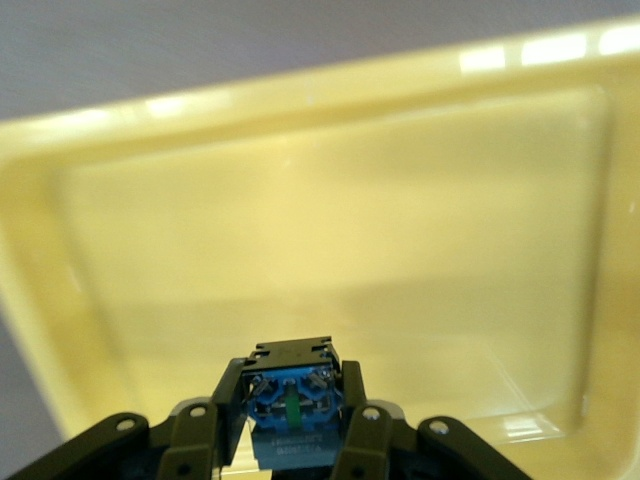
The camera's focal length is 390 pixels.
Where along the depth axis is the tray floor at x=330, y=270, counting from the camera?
21.5 cm
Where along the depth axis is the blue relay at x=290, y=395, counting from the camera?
13.5 cm
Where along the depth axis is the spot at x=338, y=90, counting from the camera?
16.5 cm
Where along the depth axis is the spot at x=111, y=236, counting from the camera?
20.8 cm
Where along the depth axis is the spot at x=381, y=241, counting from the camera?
20.9 cm
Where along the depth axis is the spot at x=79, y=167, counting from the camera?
19.5 cm
